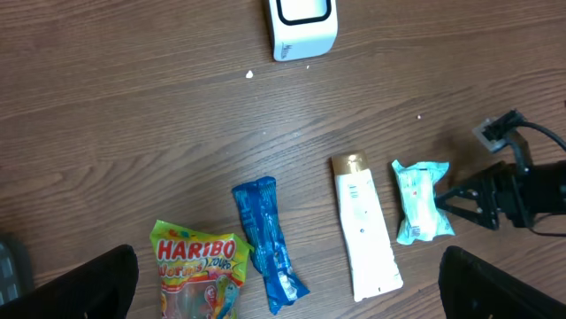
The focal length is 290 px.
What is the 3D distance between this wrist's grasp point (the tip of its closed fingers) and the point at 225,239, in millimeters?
296

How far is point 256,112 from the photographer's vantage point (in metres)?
0.424

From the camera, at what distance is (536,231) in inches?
18.24

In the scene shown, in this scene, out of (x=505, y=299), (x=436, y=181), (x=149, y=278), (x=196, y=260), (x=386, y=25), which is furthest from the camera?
(x=386, y=25)

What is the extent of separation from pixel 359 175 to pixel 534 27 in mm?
436

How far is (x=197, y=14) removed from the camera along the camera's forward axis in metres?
0.422

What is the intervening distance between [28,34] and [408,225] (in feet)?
1.947

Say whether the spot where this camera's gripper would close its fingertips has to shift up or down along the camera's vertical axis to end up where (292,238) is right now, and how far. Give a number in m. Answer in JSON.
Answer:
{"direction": "down", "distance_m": 0.080}

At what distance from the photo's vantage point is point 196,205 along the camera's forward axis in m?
0.403

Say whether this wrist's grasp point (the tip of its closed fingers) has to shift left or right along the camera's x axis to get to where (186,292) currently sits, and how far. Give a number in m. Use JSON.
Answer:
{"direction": "left", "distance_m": 0.123}

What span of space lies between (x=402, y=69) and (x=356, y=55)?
80mm

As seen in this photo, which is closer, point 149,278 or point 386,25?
point 149,278

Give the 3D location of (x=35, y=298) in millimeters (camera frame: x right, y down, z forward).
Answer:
(-54, 30, 62)

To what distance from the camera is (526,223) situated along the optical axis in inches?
12.80

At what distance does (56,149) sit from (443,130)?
1.878ft

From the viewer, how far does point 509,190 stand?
0.331 m

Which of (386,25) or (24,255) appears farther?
(386,25)

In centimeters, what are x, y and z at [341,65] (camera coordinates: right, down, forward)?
(9.0, -14.9, 44.7)

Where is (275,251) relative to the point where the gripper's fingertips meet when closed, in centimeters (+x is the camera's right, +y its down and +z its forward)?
(-1.1, 8.5, 28.1)

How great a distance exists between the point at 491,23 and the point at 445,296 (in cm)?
57.9

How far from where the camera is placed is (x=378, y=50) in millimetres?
457

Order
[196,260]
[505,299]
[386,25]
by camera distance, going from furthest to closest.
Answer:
[386,25]
[196,260]
[505,299]

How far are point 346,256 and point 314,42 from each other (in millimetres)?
311

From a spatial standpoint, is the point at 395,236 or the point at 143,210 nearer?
the point at 143,210

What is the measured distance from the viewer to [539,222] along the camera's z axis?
0.473 metres

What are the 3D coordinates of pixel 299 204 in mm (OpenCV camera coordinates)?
(22, 64, 423)

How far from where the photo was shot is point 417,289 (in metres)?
0.439
